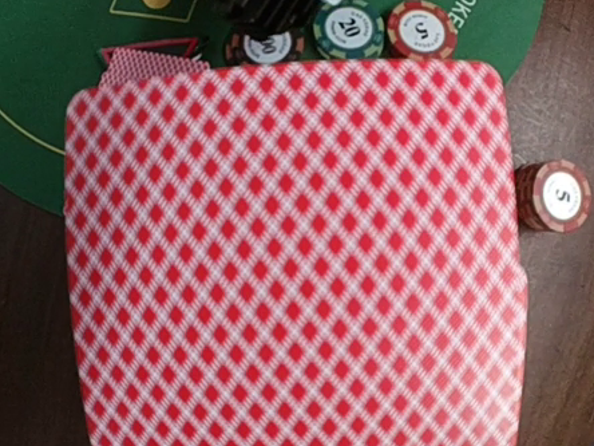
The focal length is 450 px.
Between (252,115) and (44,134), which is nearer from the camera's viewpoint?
(252,115)

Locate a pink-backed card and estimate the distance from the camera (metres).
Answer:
(289, 306), 0.056 metres

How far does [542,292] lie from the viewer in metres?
0.24

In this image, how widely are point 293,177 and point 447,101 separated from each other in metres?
0.02

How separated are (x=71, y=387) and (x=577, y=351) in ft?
1.05

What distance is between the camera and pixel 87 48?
0.817 feet

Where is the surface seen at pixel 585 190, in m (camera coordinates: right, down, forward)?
(0.161, -0.020, 0.216)

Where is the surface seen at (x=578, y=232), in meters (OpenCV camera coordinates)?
(0.174, 0.003, 0.242)

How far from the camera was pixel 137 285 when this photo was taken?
0.184ft

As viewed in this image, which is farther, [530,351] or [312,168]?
[530,351]

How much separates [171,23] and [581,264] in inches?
11.44

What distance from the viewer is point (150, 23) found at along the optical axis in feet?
0.82

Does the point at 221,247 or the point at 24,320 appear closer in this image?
the point at 221,247

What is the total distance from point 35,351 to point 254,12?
0.24m

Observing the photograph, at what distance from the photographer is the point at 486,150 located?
56 millimetres

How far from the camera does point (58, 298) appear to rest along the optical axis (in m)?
0.25

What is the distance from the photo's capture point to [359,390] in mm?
55

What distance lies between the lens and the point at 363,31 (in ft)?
0.77
